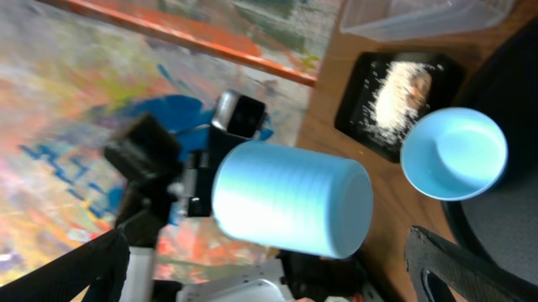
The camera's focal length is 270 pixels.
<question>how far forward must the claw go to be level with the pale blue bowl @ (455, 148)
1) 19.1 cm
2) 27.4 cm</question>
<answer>2) 27.4 cm</answer>
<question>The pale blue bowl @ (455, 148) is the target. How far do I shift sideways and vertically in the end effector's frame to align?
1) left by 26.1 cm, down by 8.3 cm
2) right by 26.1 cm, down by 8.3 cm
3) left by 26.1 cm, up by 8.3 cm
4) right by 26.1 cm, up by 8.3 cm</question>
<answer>2) right by 26.1 cm, down by 8.3 cm</answer>
